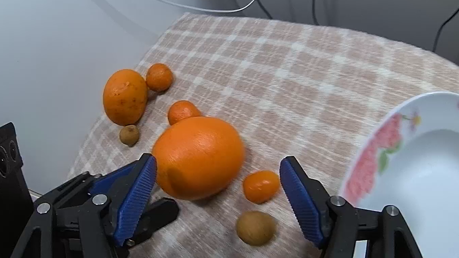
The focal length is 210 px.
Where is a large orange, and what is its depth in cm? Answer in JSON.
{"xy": [198, 153], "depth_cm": 13.6}
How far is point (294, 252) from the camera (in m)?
0.115
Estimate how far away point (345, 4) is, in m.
0.303
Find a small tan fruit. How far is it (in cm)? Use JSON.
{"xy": [129, 135], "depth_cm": 24.4}
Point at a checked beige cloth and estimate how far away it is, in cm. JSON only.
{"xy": [306, 92], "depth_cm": 18.2}
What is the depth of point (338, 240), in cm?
4.9
